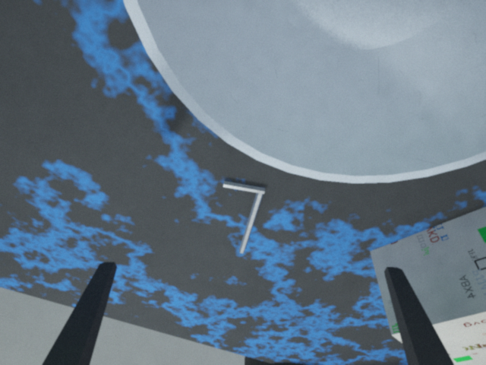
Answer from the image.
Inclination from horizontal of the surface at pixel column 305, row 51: 36 degrees
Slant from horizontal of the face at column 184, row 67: 67 degrees
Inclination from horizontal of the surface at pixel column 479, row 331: 0 degrees
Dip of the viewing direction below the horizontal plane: 46 degrees
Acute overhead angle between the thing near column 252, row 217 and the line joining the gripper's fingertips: 79 degrees
